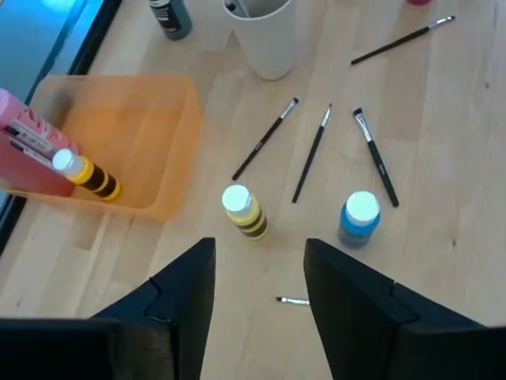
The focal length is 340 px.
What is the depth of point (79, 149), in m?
0.529
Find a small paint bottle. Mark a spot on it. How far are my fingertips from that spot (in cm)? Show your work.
Where the fingertips would meet: at (259, 253), depth: about 11.0 cm
Small paint bottle: at (247, 215), depth: about 33.3 cm
Ahead = object depth - fingertip depth = 33.3 - 11.0 = 22.3 cm
Right of the fingertips: about 0.9 cm
Down from the fingertips: about 0.3 cm
Total distance = sqrt(ahead^2 + right^2 + down^2) = sqrt(22.3^2 + 0.9^2 + 0.3^2) = 22.3 cm
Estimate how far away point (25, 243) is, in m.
0.492
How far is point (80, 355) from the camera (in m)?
0.036
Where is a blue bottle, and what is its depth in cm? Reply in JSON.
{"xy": [358, 216], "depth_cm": 28.6}
